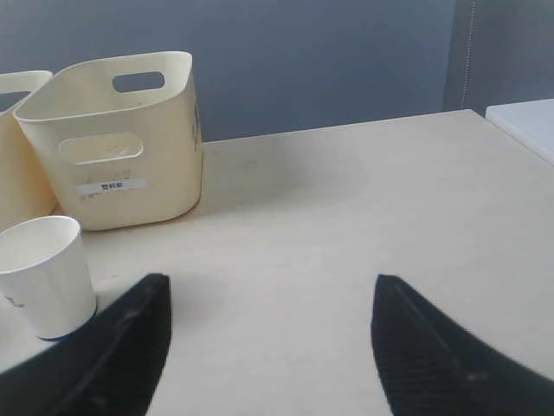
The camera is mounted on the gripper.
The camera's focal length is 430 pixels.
Distance of the surface at 259,254 from the lens? In centimetres, please. No need to be exact. Format: JSON
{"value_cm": 43}
Work out whether the surface at 138,216 or the paper cup at 48,273 is the more distant one. Format: JSON
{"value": "surface at 138,216"}
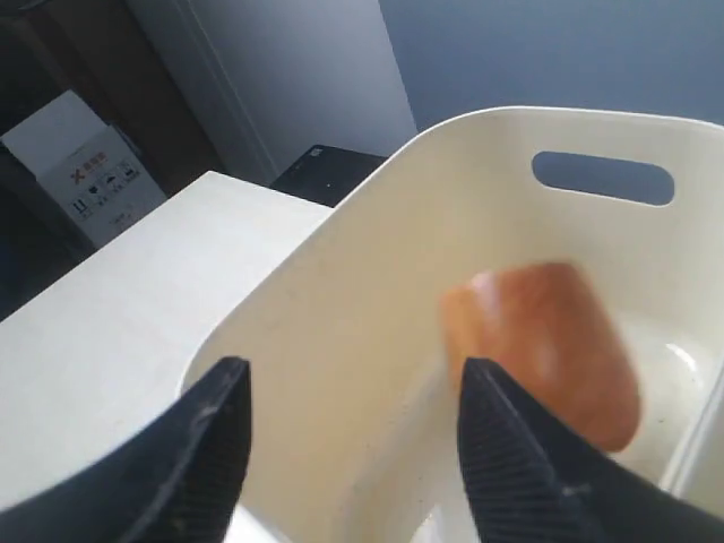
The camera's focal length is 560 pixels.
Distance of the surface at 621,264 from the lens? In centimetres, please. No need to be exact. Format: JSON
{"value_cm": 34}
Work out whether the surface at 319,402 or the surface at 519,46 is the more distant one. Format: JSON
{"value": "surface at 519,46"}
